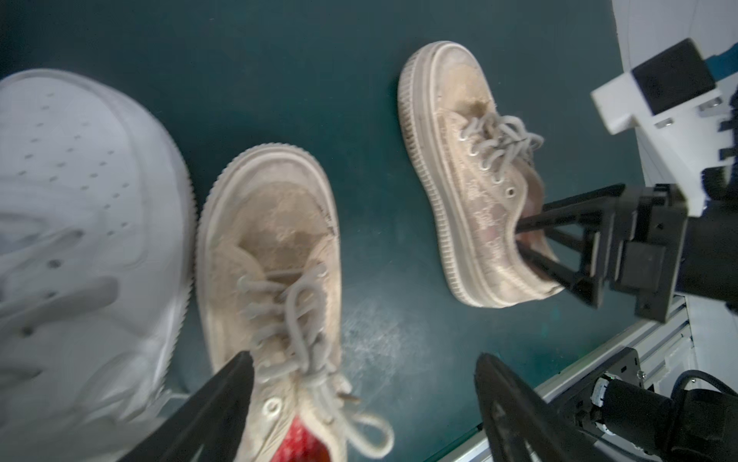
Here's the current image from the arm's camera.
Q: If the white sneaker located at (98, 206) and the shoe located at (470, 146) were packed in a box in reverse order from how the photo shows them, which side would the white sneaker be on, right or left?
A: Right.
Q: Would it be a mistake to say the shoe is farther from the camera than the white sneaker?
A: No.
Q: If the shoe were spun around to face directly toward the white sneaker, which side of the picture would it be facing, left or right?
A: Left.
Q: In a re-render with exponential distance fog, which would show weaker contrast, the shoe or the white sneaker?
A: The shoe.
